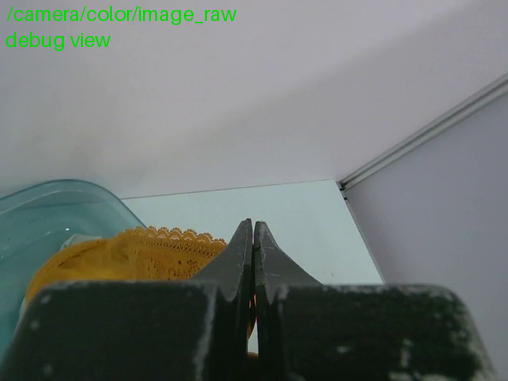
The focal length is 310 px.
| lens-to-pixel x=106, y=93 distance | 10.7 inches |
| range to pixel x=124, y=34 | 8.9 inches |
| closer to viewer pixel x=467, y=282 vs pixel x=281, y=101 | pixel x=281, y=101 |
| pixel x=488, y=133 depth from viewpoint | 26.1 inches |
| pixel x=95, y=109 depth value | 11.2 inches |
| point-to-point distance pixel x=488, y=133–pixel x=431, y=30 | 16.3 inches |
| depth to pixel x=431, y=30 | 14.6 inches |
